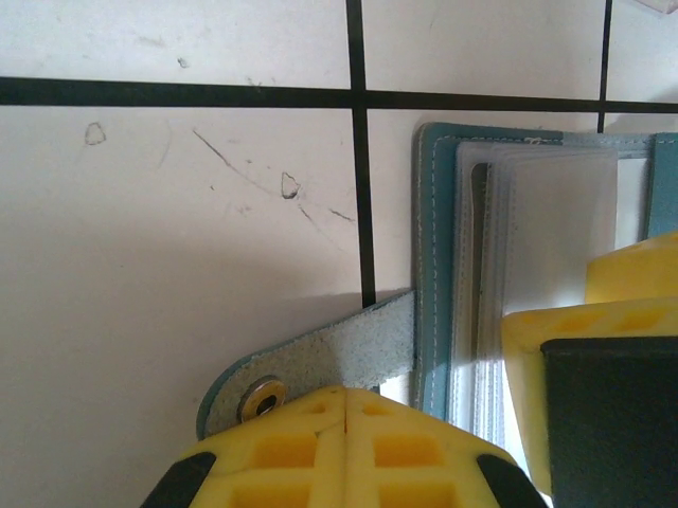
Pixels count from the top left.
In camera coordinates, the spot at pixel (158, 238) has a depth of 7.4 cm.
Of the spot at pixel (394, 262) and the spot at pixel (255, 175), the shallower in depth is the spot at pixel (255, 175).
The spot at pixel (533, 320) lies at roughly 9.4 cm from the camera.
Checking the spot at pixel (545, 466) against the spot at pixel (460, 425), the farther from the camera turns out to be the spot at pixel (460, 425).
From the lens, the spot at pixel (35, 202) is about 6.4 cm away.
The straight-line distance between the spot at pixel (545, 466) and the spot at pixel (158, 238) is 8.4 cm.
